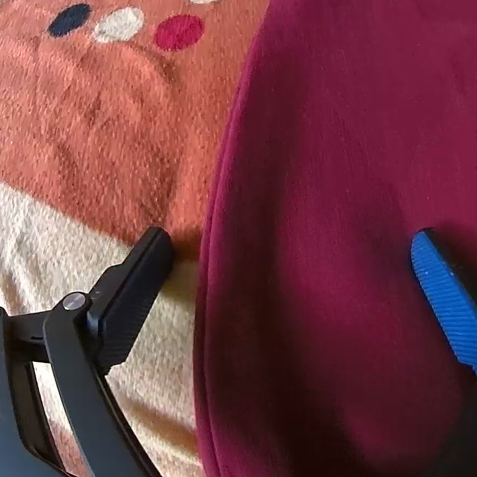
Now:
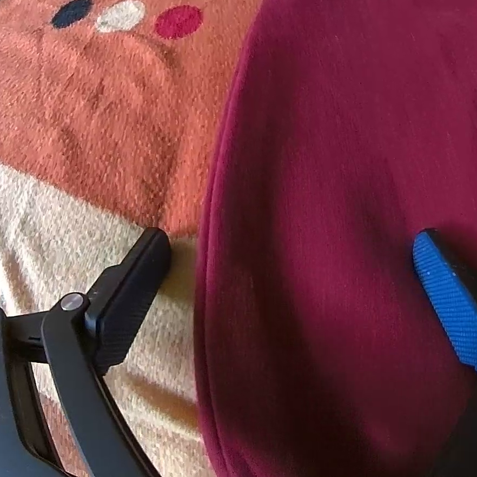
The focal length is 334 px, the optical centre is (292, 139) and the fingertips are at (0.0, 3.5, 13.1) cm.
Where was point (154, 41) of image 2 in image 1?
[153, 53]
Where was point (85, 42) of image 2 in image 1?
[82, 53]
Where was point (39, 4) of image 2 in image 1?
[37, 10]
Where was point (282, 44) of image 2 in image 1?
[285, 58]
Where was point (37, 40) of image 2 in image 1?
[33, 49]
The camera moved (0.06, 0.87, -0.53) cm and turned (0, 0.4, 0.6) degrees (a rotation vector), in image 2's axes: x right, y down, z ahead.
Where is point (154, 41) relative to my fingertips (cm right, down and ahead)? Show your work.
Match in image 1: (153, 53)
Lens distortion: too large to triangulate
Depth by eye: about 16.2 cm
Right of the camera: about -7.3 cm
Down from the camera: about -5.2 cm
Offset = (right, down, depth) - fingertips = (-7.3, -5.2, 16.2) - (0.0, 3.5, 13.1) = (-7.3, -8.7, 3.1) cm
Is that point where the fingertips would close? no
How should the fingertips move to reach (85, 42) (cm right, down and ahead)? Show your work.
Match in image 1: (82, 53)
Lens distortion: too large to triangulate
Depth by eye: about 15.8 cm
Right of the camera: about -11.8 cm
Down from the camera: about -5.5 cm
Offset = (right, down, depth) - fingertips = (-11.8, -5.5, 15.8) - (0.0, 3.5, 13.1) = (-11.8, -9.0, 2.7) cm
Is that point where the fingertips would close? no
